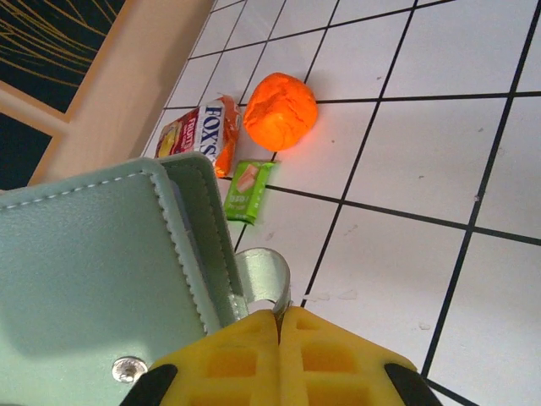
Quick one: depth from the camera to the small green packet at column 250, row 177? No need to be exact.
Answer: Roughly 35 centimeters
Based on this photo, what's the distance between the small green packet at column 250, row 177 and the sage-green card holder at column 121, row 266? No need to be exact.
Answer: Roughly 27 centimeters
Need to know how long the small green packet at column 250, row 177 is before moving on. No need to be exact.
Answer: Roughly 7 centimeters
